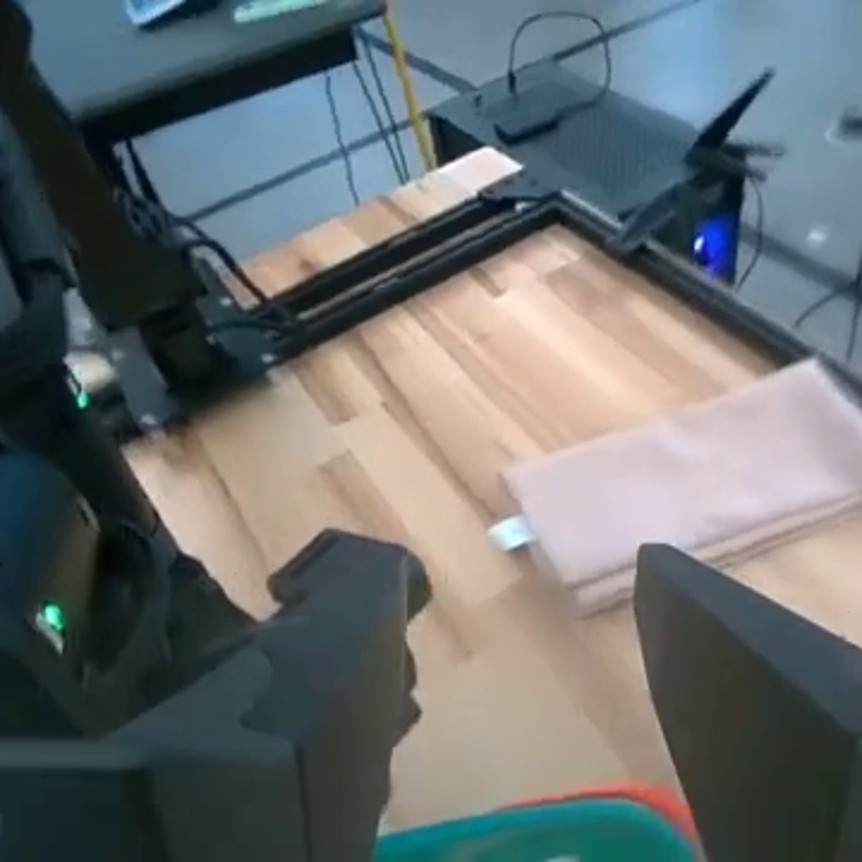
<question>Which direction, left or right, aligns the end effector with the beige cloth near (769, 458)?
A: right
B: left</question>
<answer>A</answer>
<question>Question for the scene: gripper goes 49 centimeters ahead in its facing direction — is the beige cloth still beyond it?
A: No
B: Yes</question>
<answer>A</answer>
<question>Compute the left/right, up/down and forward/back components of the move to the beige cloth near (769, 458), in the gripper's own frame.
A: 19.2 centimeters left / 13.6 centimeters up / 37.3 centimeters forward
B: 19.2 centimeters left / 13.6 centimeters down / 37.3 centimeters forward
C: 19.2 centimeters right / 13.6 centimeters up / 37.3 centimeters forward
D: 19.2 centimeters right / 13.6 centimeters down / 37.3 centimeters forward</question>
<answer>D</answer>
